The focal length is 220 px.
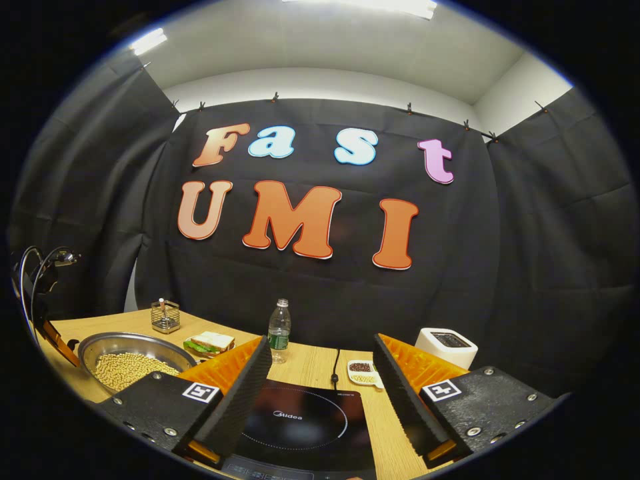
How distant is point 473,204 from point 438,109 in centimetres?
137.2

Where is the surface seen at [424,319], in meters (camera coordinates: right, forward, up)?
(0.411, 0.718, -0.351)

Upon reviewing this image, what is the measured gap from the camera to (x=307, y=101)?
0.854m

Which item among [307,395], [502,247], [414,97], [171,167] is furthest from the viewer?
[414,97]

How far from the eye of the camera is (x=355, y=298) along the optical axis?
732 mm

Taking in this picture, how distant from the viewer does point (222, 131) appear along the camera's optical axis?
832mm

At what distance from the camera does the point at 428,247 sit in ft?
2.386

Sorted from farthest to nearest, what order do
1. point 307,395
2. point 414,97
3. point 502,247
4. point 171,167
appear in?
point 414,97 → point 171,167 → point 502,247 → point 307,395

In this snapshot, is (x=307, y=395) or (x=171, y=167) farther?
(x=171, y=167)

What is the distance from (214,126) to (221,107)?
7.90 inches

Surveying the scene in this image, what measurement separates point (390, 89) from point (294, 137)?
4.711ft

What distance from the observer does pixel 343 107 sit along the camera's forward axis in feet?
2.738

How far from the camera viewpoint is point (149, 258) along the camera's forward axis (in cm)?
79.8

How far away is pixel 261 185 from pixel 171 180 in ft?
1.640

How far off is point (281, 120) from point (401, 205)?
2.230 ft

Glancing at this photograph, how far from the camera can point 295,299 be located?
0.740 meters

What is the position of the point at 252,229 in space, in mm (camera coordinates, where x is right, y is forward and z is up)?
(-244, 746, 43)

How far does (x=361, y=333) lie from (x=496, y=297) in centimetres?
63.2

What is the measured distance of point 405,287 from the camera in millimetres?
724

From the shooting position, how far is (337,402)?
28.4 centimetres

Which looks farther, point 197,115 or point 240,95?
point 240,95

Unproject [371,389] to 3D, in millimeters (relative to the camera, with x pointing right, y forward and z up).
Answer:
(124, 382, -408)

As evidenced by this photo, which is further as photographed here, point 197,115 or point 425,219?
point 197,115
